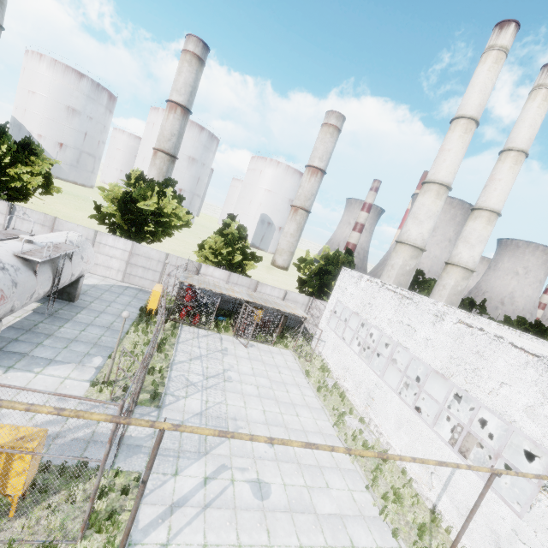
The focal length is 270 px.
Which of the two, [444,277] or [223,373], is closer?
[223,373]

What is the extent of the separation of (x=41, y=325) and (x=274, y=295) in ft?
58.7

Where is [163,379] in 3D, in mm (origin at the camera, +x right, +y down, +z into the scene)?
(-5489, 5234, 13562)

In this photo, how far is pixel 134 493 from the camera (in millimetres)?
8195

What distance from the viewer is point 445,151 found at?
84.4 feet

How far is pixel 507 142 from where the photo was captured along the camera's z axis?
27938mm

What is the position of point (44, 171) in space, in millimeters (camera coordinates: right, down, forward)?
(-18639, -8326, 22297)

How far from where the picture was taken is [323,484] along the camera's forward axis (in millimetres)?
11016

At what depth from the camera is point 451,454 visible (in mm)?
11617

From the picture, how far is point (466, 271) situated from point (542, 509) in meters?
24.2

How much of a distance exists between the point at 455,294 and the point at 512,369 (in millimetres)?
20809

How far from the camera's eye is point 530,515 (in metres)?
8.89

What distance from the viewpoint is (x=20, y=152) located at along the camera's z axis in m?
21.0

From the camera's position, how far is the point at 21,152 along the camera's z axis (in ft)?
68.5

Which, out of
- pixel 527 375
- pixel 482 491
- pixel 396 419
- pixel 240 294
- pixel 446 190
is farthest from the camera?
pixel 446 190

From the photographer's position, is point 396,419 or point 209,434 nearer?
point 209,434

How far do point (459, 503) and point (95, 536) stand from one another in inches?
500

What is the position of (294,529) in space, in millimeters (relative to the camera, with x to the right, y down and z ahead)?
(680, 8286, 8883)

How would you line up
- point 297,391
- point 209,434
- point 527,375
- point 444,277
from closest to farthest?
point 209,434 < point 527,375 < point 297,391 < point 444,277

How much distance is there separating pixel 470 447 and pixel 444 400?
6.32ft

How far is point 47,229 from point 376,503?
28.0m

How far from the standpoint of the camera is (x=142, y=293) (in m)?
23.4

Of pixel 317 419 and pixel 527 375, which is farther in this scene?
pixel 317 419
